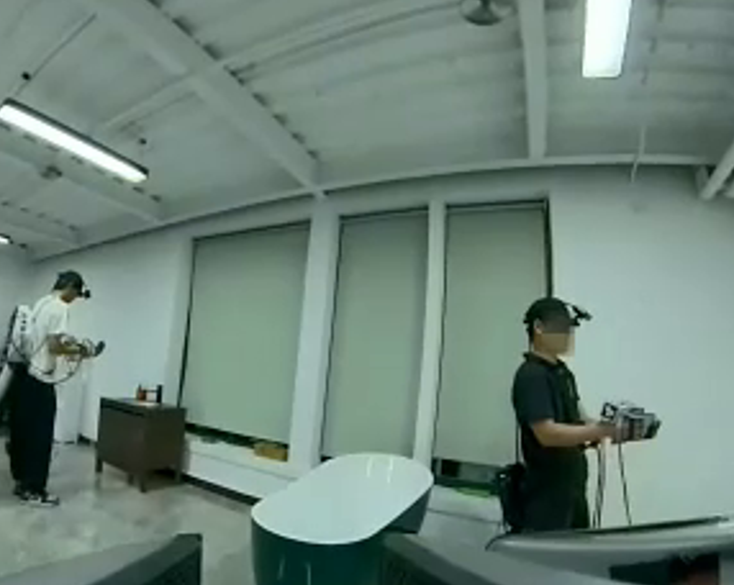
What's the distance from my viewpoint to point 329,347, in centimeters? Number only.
307
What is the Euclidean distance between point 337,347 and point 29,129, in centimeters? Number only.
269
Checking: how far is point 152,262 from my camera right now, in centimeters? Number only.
390
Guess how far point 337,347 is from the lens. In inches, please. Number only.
121
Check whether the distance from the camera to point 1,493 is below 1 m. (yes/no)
No
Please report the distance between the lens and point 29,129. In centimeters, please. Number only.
181
